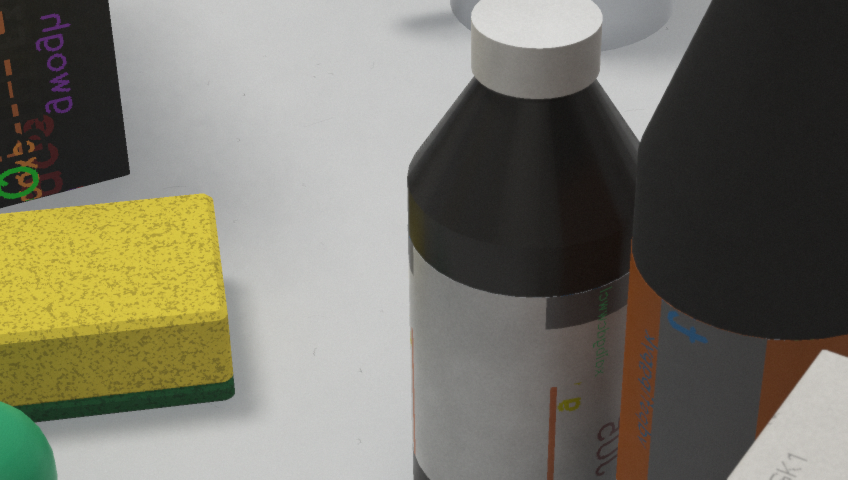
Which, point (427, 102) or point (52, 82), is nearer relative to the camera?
point (52, 82)

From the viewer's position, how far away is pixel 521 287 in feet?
1.375

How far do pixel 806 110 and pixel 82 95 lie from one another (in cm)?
31.8

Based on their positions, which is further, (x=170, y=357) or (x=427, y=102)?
(x=427, y=102)

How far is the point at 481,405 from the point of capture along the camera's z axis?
44.3 centimetres

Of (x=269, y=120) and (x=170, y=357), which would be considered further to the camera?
(x=269, y=120)

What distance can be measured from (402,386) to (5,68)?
6.65 inches

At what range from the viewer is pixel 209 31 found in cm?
70.5

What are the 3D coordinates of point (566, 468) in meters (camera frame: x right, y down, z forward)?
(0.036, 0.057, 0.453)

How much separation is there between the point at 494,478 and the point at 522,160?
90mm

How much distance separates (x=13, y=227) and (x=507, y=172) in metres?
0.191

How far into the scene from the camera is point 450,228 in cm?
41.9

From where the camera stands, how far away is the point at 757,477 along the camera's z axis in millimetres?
252

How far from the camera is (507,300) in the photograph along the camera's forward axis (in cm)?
42.2

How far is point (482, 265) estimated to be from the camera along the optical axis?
419 mm

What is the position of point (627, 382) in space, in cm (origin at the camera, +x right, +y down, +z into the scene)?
(4.5, 3.1, 39.7)

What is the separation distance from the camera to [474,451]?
1.485 feet
